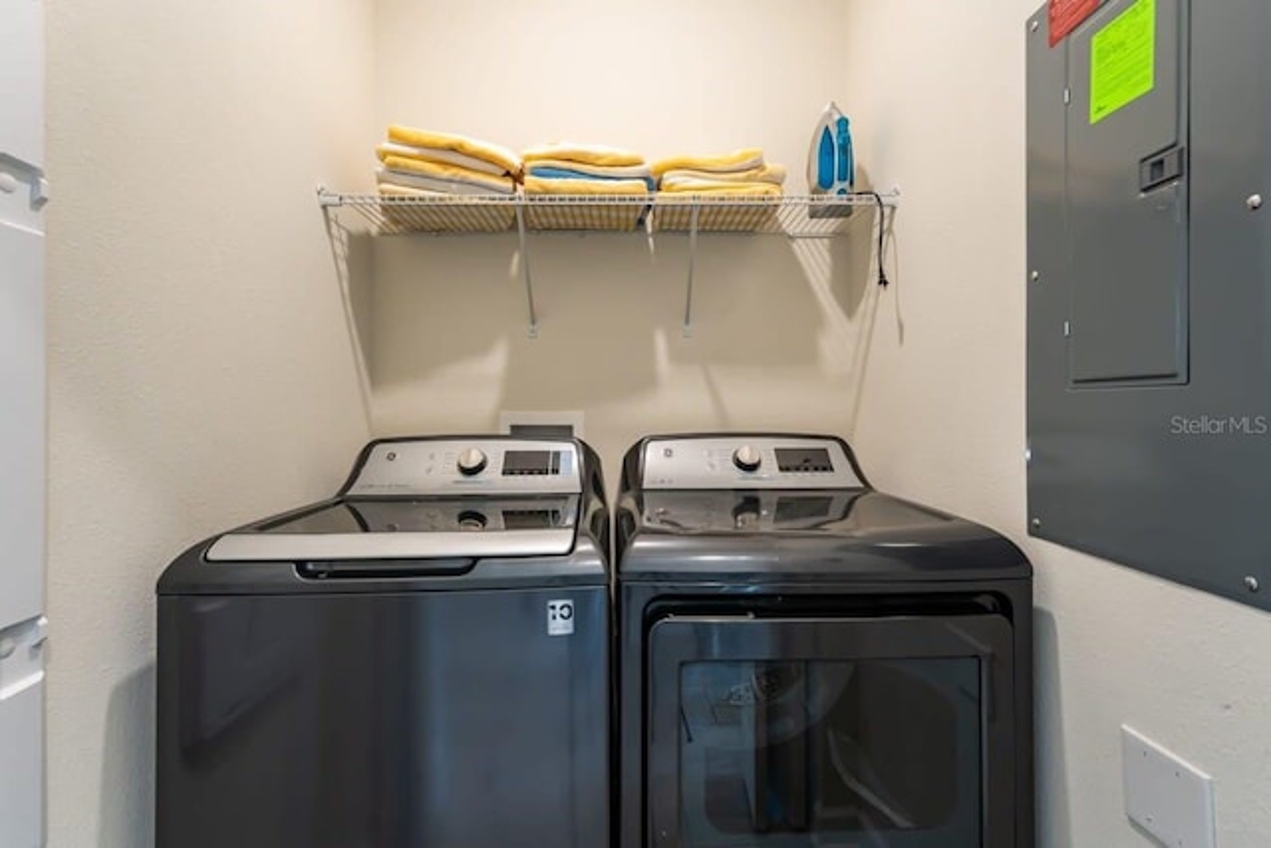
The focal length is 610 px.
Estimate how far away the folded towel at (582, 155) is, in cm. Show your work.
Edges: (520, 154), (644, 157)
Physical size: about 26.9 cm
Size in the image = sqrt((644 - 520)^2 + (157 - 154)^2) = 124 px
Distance = focal length * physical size / size in the image = 610 * 26.9 / 124 = 132.3 cm
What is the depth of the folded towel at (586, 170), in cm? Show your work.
Edges: (525, 168), (649, 170)
Physical size: about 27.1 cm
Size in the image = sqrt((649 - 525)^2 + (170 - 168)^2) = 124 px
Distance = focal length * physical size / size in the image = 610 * 27.1 / 124 = 133.3 cm
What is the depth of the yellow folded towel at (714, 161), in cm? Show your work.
Edges: (650, 169), (763, 158)
Physical size: about 25.3 cm
Size in the image = sqrt((763 - 650)^2 + (169 - 158)^2) = 114 px
Distance = focal length * physical size / size in the image = 610 * 25.3 / 114 = 135.4 cm
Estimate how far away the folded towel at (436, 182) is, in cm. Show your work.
Edges: (376, 175), (509, 194)
Physical size: about 29.4 cm
Size in the image = sqrt((509 - 376)^2 + (194 - 175)^2) = 134 px
Distance = focal length * physical size / size in the image = 610 * 29.4 / 134 = 133.8 cm
